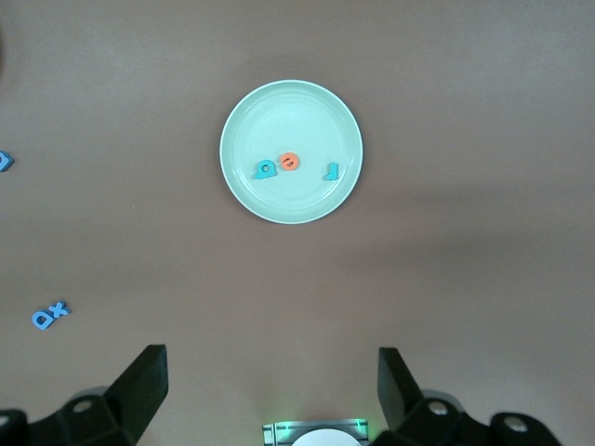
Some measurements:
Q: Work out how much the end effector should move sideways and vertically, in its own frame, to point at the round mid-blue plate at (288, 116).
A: 0.1 inches left, 6.7 inches up
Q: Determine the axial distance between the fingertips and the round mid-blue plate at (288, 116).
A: 14.1 inches
